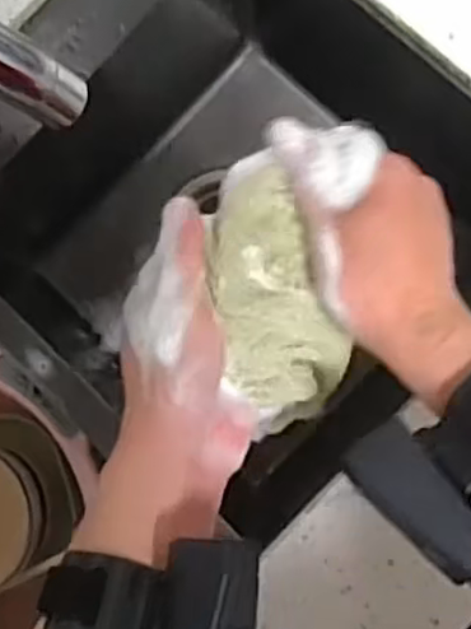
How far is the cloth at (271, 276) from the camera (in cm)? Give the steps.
Edge pixels: (224, 178), (317, 414)
Physical size ≈ 12.2 cm
Apparent size = √((317 − 224)² + (414 − 178)²) = 254 px
Focal length ≈ 860 px
Depth = focal length × physical size ÷ apparent size = 860 × 12.2 ÷ 254 = 41.3 cm
